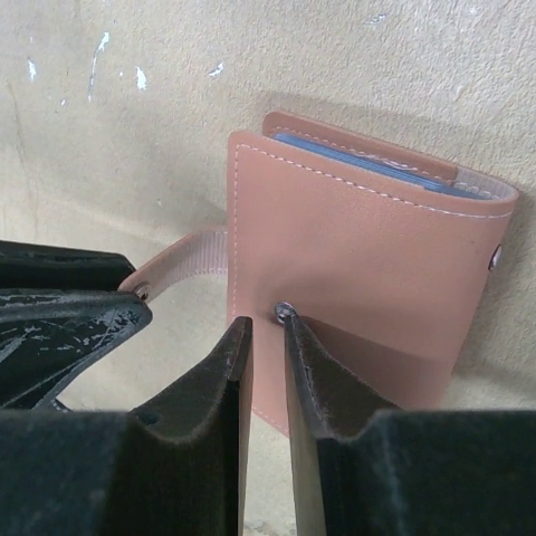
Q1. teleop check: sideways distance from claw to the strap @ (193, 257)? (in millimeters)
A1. Roughly 26 mm to the left.

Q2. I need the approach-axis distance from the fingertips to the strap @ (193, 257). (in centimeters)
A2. 2.7 cm ahead.

